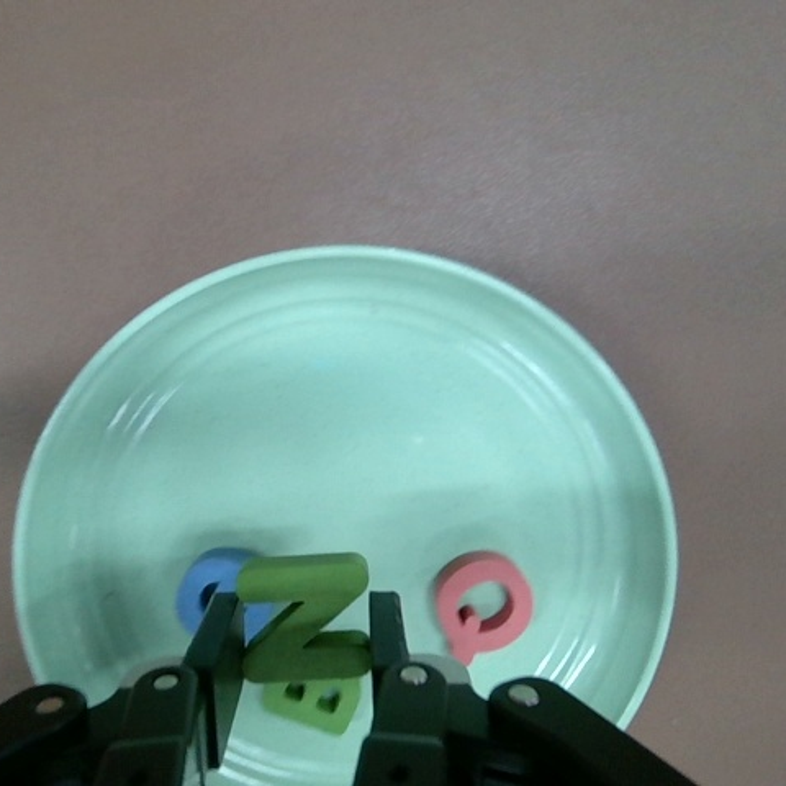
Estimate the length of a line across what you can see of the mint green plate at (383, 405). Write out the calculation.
Actual size ≈ 18.5 cm
Opposite edges: (31, 464), (669, 494)
Apparent size = √((669 - 31)² + (494 - 464)²) = 639 px
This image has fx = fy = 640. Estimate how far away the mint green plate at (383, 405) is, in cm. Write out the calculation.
Distance from the camera = focal length × actual size / apparent size = 640 × 18.5 / 639 = 18.5 cm
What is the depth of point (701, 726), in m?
0.225
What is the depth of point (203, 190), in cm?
19.8
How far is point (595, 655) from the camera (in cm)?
20.6
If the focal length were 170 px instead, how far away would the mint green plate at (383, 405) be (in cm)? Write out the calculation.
Distance from the camera = focal length × actual size / apparent size = 170 × 18.5 / 639 = 4.9 cm
